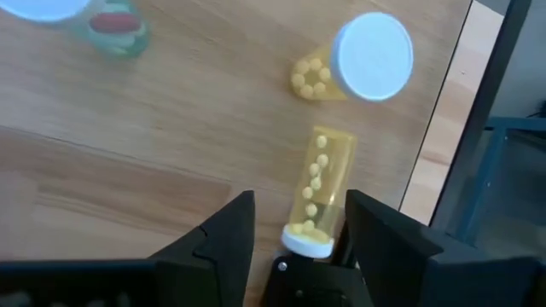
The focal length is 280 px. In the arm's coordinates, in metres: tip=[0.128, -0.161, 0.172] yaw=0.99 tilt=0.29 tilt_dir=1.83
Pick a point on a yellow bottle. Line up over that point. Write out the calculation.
Yellow bottle: pixel (322, 184)
Spot straight below the gripper: (283, 177)
Offset right in the image: about 0.019 m
Offset up in the image: about -0.003 m
Image right, in the arm's axes = (cos(yaw), sin(yaw)) = (cos(0.99), sin(0.99)) = (0.549, 0.836)
Image up, in the arm's axes = (-sin(yaw), cos(yaw)) = (-0.836, 0.549)
Move = offset right * image right + offset up * image up = 0.019 * (0.549, 0.836) + (-0.003) * (-0.836, 0.549) = (0.013, 0.014) m
Goal = tip + move = (0.128, -0.161) + (0.013, 0.014) = (0.141, -0.147) m
Length of the move = sqrt(0.013^2 + 0.014^2) = 0.019 m
Already lined up (within 0.02 m)? 0.019 < 0.02, so yes
